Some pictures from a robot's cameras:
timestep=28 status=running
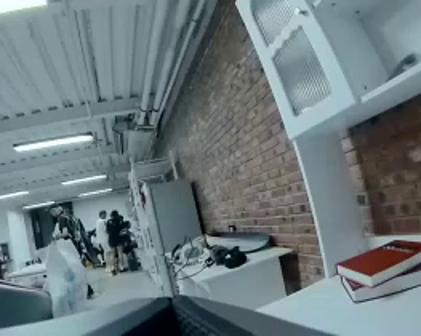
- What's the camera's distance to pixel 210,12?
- ~5.7 feet
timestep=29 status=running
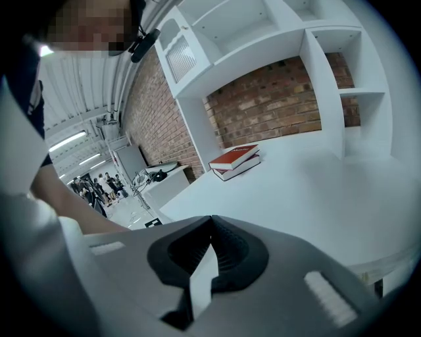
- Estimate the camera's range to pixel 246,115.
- ~2.0 feet
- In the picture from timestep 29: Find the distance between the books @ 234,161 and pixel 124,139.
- ~10.8 feet
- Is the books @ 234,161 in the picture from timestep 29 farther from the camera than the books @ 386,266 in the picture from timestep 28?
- no
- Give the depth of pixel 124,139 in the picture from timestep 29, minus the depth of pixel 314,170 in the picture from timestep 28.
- 4.7 feet
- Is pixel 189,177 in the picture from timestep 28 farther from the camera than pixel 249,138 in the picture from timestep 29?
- yes
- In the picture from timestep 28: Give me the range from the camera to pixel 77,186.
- ~13.0 feet
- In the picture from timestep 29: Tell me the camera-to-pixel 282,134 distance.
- ~1.8 feet
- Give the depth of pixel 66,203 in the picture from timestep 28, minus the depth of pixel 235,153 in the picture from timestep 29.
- 11.0 feet
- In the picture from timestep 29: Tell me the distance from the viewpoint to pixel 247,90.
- ~1.7 feet
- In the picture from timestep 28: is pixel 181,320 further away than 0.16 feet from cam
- yes
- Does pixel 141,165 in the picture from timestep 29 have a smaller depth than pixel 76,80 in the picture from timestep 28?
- yes
